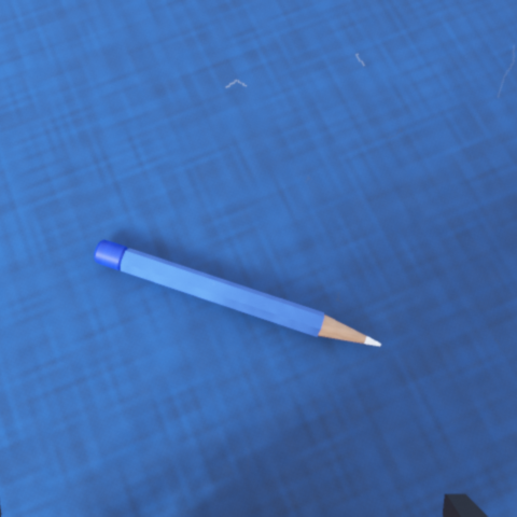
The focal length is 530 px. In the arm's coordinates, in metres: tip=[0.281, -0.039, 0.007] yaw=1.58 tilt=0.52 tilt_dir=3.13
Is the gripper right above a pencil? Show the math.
Pencil: at (224, 292)
Where the gripper would land: (216, 470)
Gap right in the picture ≈ 0.004 m
Gap up in the picture ≈ 0.063 m
Picture right, in the arm's axes = (cos(yaw), sin(yaw)) = (cos(1.58), sin(1.58)) = (-0.009, 1.000)
Picture up, in the arm's axes = (-sin(yaw), cos(yaw)) = (-1.000, -0.009)
Move = gap right · picture right + gap up · picture up = 0.004 · (-0.009, 1.000) + 0.063 · (-1.000, -0.009) = (-0.063, 0.003) m
Goal = tip + move = (0.281, -0.039) + (-0.063, 0.003) = (0.218, -0.036) m
Length of the move = √((-0.063)² + 0.003²) = 0.063 m
Lined up (within 0.02 m)? 0.063 ≥ 0.02, so no
